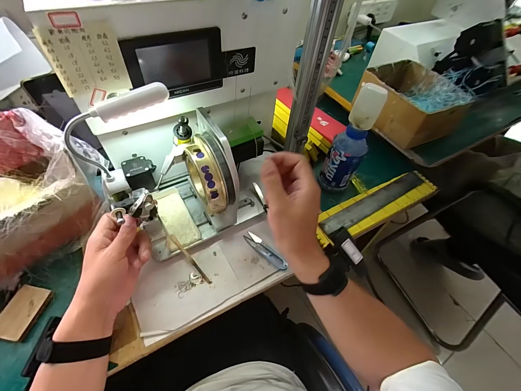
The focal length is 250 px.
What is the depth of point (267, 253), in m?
0.472
